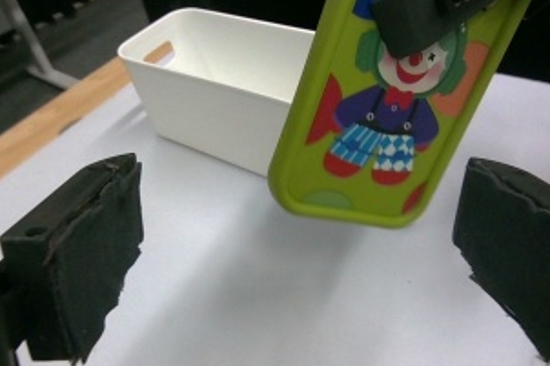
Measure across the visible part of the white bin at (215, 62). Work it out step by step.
Physical size ≈ 12.4 cm
Opposite edges: (181, 142), (226, 15)
Size in the image = √((226 - 181)² + (142 - 15)²) = 135 px
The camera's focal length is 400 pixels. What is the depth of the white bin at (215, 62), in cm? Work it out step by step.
Depth = focal length × physical size / size in the image = 400 × 12.4 / 135 = 36.7 cm
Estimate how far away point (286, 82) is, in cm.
36.7
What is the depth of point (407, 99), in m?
0.15
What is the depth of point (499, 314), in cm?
24.6
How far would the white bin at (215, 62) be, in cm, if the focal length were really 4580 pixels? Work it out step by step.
Depth = focal length × physical size / size in the image = 4580 × 12.4 / 135 = 420.7 cm
